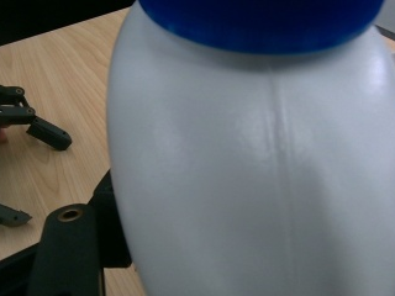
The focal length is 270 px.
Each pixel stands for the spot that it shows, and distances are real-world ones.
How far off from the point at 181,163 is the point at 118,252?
0.04 meters

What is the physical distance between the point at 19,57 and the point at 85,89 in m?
0.14

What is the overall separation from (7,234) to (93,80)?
0.21 metres

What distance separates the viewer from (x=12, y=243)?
8.87 inches

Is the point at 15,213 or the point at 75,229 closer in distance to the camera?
the point at 75,229

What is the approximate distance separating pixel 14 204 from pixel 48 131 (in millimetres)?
74

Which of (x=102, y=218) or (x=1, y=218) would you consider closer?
(x=102, y=218)

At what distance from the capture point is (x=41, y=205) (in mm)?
247

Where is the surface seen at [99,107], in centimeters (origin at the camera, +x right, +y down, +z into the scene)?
(-11.8, -4.8, 32.3)

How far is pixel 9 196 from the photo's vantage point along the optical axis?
0.25 metres

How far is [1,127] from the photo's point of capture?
0.26 meters

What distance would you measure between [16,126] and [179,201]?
0.32 m

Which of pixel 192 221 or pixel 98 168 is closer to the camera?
pixel 192 221

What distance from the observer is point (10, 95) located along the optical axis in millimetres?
248

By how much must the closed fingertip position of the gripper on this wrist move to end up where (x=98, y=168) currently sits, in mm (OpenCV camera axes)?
(-109, 14, 158)

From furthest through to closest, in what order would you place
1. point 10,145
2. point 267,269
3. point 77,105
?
1. point 77,105
2. point 10,145
3. point 267,269

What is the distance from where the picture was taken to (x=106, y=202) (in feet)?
0.27

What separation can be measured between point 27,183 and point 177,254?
0.26 metres

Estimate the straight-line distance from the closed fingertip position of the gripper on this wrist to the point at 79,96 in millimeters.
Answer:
282

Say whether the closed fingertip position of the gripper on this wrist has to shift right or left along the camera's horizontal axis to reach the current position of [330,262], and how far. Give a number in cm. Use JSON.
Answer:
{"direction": "right", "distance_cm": 1.8}

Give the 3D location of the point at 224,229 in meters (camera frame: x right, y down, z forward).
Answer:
(0.006, 0.017, 0.056)

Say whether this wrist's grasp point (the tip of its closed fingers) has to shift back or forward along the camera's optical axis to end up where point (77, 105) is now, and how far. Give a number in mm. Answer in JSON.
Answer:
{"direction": "forward", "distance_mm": 214}

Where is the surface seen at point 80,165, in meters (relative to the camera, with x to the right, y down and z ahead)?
(-0.119, 0.018, 0.273)

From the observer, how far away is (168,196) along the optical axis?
0.06 metres

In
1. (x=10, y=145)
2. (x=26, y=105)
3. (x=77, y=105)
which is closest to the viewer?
(x=26, y=105)

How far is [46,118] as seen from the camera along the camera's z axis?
12.35 inches

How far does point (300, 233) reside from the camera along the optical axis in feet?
0.18
